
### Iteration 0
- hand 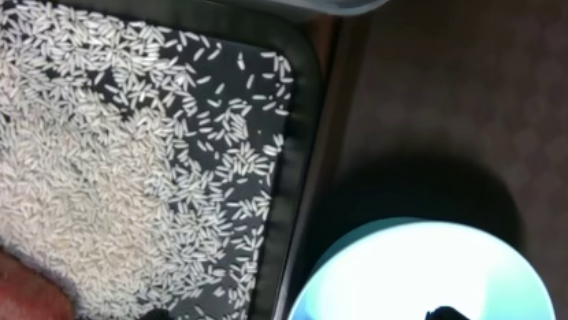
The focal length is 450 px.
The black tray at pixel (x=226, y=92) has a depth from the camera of 212 mm.
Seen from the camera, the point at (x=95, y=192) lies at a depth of 216 mm.
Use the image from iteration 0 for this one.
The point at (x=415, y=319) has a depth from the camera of 229 mm.

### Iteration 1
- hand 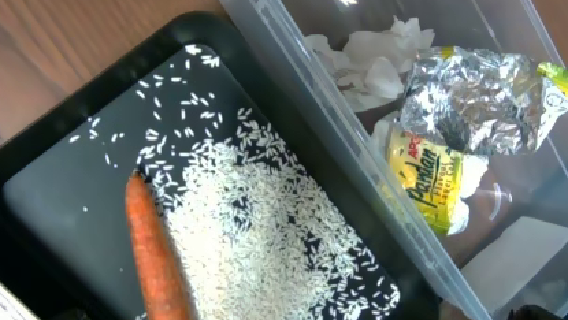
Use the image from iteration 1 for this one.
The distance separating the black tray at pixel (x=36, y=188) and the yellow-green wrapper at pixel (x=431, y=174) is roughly 256 mm.

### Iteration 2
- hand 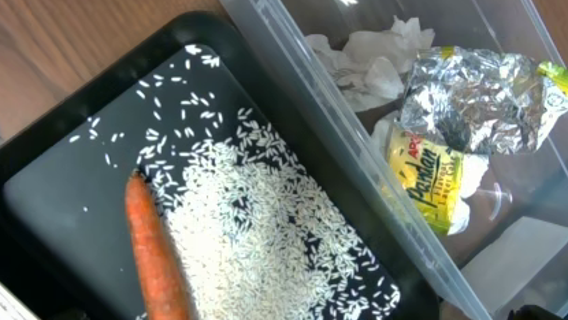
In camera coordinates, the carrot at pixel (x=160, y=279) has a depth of 272 mm.
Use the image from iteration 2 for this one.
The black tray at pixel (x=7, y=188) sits 270 mm from the camera.
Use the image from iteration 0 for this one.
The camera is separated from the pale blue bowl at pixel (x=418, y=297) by 226 mm.
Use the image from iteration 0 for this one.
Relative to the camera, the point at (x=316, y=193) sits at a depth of 216 mm.
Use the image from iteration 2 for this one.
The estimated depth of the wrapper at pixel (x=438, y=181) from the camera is 306 mm.
